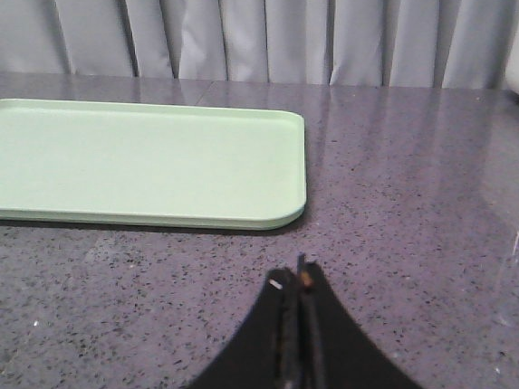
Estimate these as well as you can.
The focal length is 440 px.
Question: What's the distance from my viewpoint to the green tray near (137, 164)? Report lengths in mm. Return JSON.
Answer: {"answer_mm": 398}

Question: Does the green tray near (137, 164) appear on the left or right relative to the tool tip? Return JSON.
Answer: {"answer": "left"}

